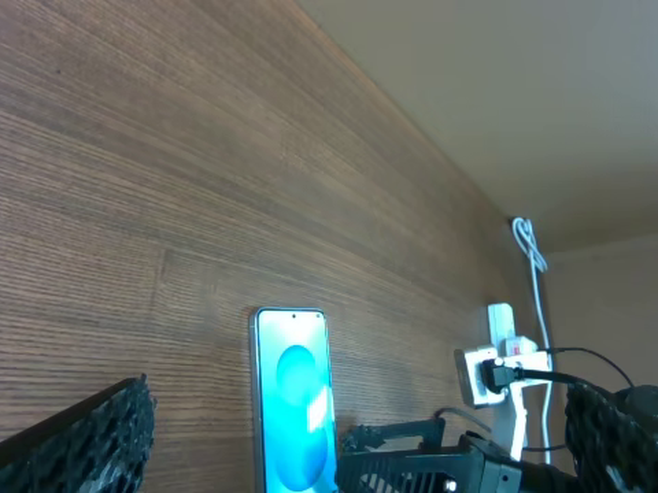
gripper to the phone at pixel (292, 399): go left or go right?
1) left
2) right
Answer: 1)
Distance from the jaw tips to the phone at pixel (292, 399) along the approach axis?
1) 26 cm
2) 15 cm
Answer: 2)
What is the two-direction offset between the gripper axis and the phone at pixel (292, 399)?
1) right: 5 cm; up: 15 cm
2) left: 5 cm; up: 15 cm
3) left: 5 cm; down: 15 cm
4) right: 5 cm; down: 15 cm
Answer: 3)
